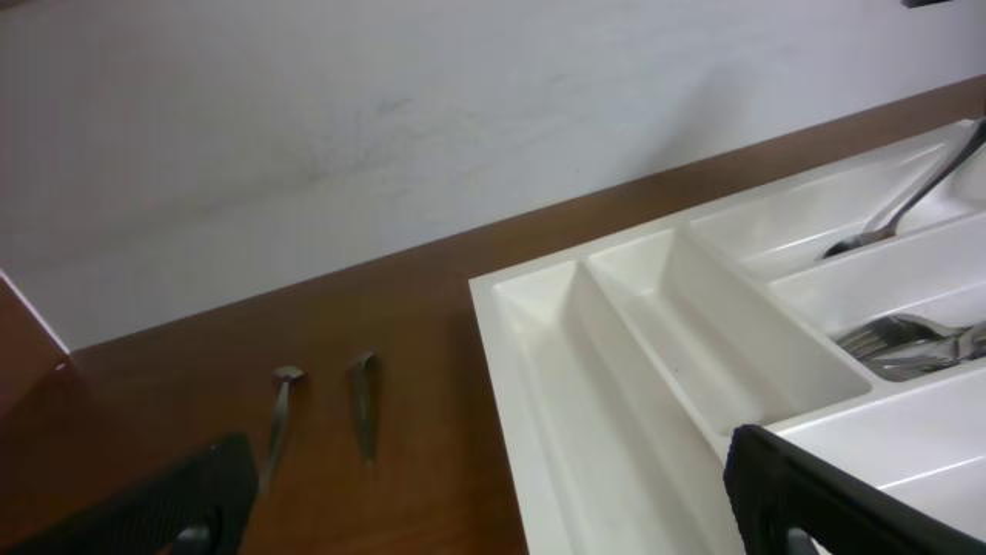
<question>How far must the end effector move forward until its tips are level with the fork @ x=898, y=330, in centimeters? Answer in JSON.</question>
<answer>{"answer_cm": 18.2}</answer>
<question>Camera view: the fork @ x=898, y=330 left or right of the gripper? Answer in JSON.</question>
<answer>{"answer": "right"}</answer>
